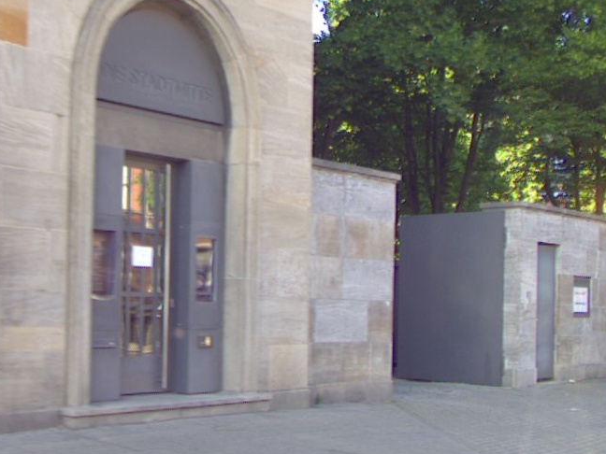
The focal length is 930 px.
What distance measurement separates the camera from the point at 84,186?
28.9 ft

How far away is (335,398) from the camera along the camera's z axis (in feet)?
40.9

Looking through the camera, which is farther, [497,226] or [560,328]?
[560,328]

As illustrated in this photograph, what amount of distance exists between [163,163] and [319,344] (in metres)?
3.50

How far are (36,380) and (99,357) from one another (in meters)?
0.96

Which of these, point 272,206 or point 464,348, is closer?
point 272,206

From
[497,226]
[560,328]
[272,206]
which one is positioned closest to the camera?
[272,206]

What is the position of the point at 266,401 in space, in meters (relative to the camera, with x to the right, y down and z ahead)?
(-0.42, 1.92, 10.73)

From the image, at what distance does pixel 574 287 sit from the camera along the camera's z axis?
19.0 m

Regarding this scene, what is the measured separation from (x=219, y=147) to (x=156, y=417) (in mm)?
3224

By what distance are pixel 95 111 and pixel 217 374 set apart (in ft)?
11.1

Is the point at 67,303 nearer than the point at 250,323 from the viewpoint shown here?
Yes

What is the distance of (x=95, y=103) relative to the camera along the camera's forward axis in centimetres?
894

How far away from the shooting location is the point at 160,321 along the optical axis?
404 inches

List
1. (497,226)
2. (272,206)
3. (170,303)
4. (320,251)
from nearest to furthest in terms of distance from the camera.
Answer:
(170,303)
(272,206)
(320,251)
(497,226)

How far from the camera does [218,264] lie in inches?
424

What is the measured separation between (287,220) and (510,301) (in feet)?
23.5

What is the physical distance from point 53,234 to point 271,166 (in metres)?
3.38

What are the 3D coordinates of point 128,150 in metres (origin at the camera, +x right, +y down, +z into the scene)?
(-1.87, -0.81, 9.95)

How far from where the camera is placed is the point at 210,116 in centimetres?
1074

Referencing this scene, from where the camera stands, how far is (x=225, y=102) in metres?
10.9

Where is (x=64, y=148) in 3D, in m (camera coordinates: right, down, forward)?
(-2.26, -0.73, 8.68)

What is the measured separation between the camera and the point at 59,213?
8.58 m
